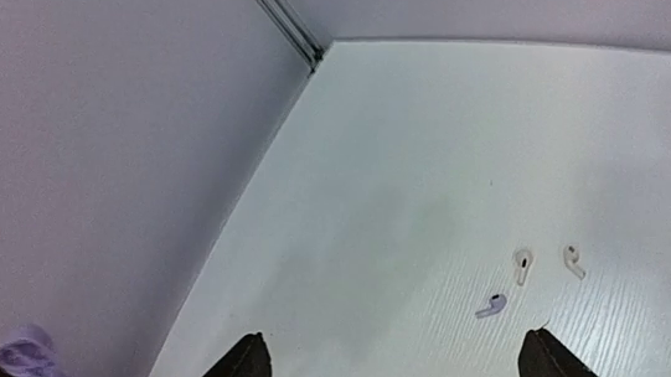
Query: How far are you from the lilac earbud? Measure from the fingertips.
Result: roughly 0.294 m
